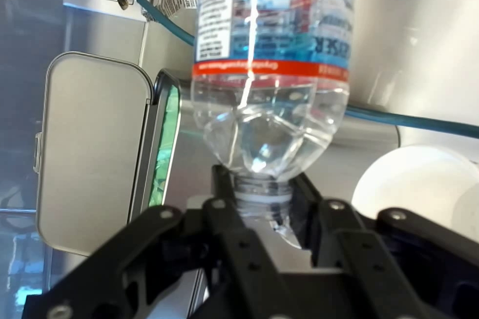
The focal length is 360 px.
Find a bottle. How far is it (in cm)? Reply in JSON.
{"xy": [275, 34], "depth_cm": 13.2}
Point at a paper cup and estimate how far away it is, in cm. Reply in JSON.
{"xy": [423, 180], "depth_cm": 17.9}
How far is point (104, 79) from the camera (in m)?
0.354
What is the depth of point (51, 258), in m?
0.621
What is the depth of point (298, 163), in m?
0.151
